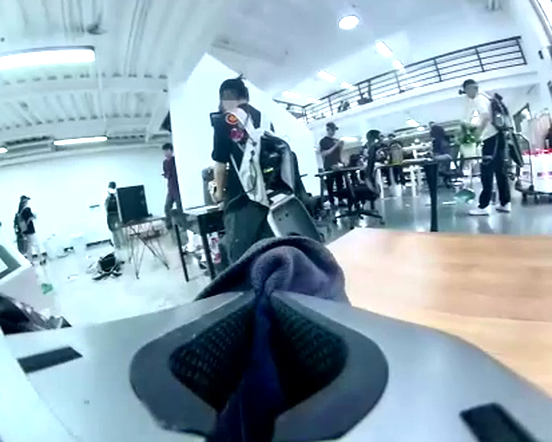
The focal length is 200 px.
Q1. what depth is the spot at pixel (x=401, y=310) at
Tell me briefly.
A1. 0.34 m or so.

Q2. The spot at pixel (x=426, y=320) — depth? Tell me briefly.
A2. 0.30 m or so.

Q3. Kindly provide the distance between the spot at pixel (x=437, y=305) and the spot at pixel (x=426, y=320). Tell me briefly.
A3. About 0.05 m, straight-line.

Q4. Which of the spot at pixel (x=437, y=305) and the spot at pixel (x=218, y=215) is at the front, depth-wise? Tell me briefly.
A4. The spot at pixel (x=437, y=305).

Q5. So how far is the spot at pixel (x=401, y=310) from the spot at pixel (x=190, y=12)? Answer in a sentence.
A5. That's roughly 2.72 m.

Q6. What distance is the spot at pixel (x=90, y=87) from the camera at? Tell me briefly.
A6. 1.85 m or so.

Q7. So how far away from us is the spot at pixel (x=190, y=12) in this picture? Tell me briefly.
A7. Estimated at 1.32 m.

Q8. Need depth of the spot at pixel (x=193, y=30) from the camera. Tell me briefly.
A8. Close to 1.48 m.

